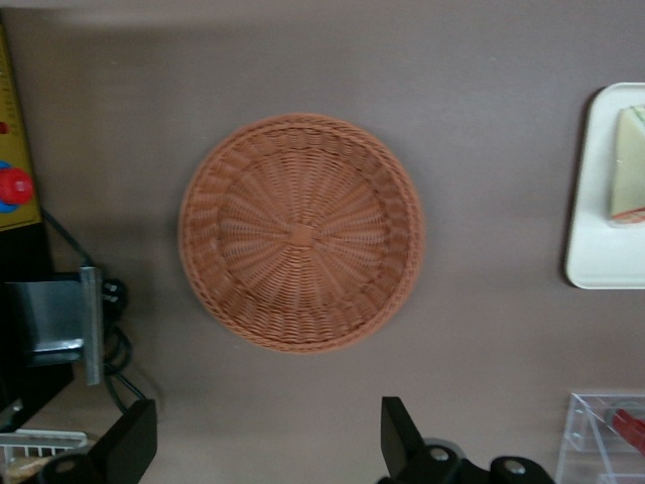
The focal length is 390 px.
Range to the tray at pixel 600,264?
Roughly 533 millimetres from the viewpoint.
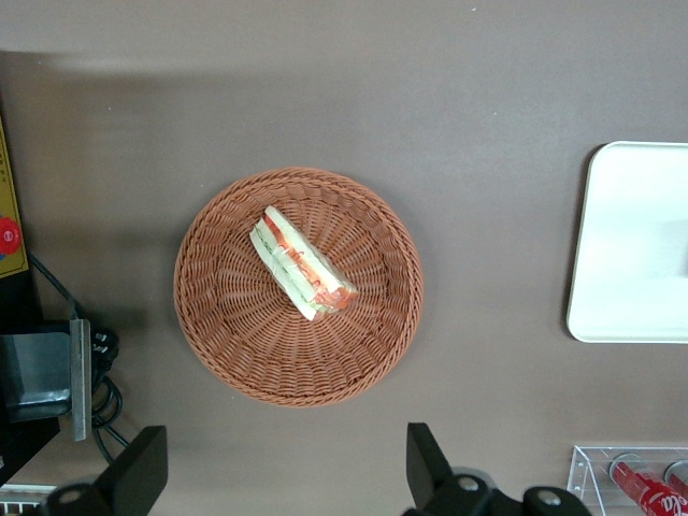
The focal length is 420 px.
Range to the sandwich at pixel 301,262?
Roughly 433 millimetres from the viewpoint.
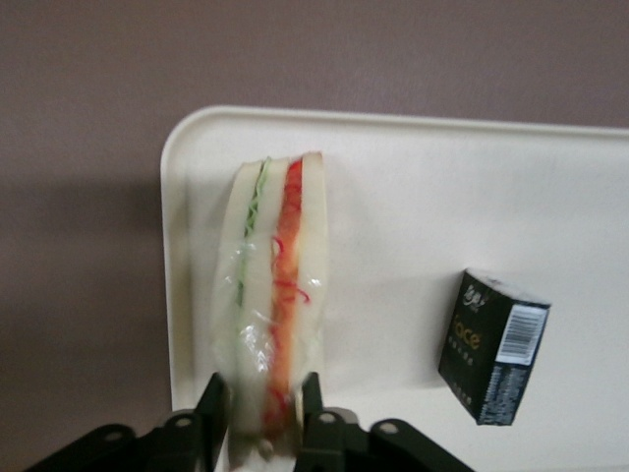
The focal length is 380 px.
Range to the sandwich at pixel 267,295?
Roughly 136 millimetres from the viewpoint.
